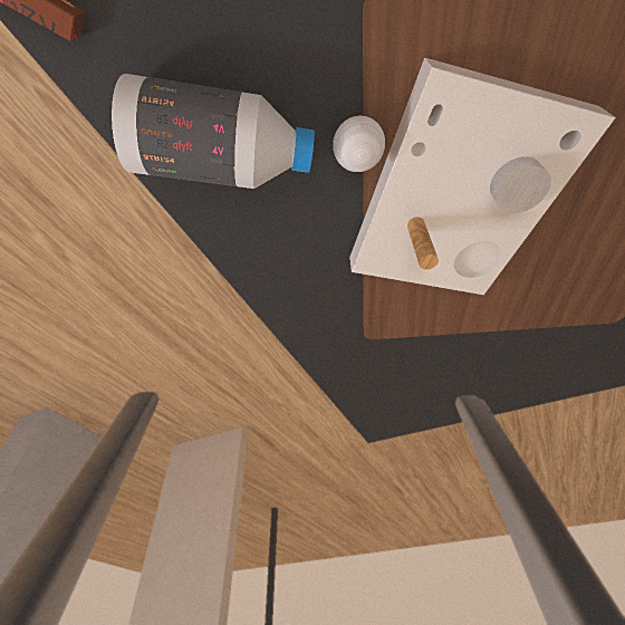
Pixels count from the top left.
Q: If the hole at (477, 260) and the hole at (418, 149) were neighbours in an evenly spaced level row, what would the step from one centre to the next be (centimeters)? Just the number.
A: 13.3
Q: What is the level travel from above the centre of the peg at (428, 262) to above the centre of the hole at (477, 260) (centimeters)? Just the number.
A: 7.9
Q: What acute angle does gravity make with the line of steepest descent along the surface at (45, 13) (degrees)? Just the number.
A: 90
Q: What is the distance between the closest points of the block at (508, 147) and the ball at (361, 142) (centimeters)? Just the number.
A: 1.1
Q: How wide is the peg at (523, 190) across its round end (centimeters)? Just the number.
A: 4.0
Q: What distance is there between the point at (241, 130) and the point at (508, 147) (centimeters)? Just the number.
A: 20.1
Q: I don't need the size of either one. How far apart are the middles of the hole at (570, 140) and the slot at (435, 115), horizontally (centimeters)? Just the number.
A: 10.8
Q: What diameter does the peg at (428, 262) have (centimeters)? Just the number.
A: 1.5
